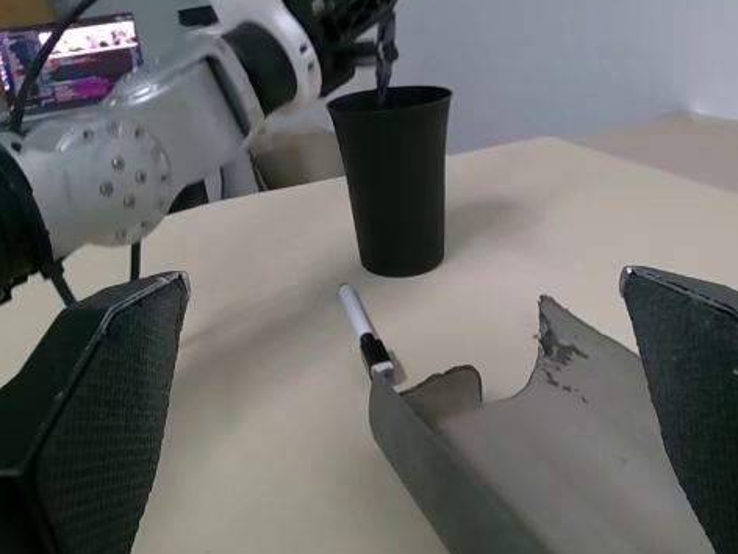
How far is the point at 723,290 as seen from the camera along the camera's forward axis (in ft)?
0.276

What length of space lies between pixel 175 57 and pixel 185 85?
2.0cm

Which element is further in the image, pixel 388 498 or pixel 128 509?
pixel 388 498

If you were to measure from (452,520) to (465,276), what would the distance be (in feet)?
0.749

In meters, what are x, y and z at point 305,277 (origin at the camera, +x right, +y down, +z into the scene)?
(-0.046, 0.000, 0.444)

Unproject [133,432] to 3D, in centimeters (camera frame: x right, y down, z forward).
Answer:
(-3.0, 2.0, 7.7)

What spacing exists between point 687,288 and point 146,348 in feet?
0.245

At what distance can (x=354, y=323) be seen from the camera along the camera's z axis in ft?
1.213

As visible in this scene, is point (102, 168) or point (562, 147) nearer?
point (102, 168)

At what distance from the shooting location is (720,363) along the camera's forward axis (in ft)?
0.253

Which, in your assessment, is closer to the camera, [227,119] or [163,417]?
[163,417]

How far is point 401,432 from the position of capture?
241 mm

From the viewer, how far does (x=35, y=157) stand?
0.239m

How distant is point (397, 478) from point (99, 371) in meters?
0.209

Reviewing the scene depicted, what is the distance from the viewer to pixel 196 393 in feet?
1.066

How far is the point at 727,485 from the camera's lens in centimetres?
7.6

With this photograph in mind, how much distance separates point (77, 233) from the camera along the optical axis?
0.255 meters

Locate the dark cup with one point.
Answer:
(397, 183)
